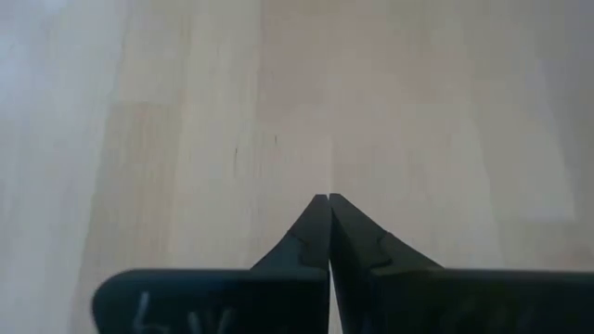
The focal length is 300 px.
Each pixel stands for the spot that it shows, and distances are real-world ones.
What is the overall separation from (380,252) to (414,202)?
0.370 feet

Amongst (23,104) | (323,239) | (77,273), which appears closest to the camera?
(323,239)

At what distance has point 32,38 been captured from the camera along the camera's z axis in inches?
7.90

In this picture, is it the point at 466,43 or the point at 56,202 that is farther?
the point at 466,43

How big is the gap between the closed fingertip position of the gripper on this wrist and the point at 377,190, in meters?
0.072

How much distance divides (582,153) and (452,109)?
7.8cm

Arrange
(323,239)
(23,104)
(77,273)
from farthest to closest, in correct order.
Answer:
(23,104)
(77,273)
(323,239)

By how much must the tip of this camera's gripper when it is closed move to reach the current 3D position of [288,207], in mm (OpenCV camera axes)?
(-14, 6, 60)

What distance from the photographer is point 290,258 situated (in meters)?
0.064

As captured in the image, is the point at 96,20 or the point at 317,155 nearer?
the point at 317,155

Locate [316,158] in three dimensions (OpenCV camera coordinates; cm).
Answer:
(1.3, -0.4, 17.7)

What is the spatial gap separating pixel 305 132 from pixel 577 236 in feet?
0.528

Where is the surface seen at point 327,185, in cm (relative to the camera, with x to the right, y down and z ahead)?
(1.9, 1.2, 17.3)

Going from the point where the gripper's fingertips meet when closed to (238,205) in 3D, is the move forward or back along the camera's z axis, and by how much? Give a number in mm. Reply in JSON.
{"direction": "forward", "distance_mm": 61}

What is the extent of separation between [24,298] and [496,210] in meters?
0.260

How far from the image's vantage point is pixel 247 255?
0.535ft

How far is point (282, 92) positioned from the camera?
7.42 inches

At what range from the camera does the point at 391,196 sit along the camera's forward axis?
171 mm

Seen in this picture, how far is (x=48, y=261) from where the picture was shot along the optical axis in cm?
16.3

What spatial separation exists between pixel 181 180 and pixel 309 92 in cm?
9.4

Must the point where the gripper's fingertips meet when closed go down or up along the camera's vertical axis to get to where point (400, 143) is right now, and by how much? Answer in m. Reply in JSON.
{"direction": "up", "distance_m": 0.031}

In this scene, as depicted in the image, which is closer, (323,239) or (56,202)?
(323,239)

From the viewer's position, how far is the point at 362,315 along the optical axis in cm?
6.8

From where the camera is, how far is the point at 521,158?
0.176 m

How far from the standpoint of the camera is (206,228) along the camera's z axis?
0.167m

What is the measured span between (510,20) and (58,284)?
319 millimetres

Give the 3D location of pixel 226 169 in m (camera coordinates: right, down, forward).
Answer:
(-0.040, 0.003, 0.176)
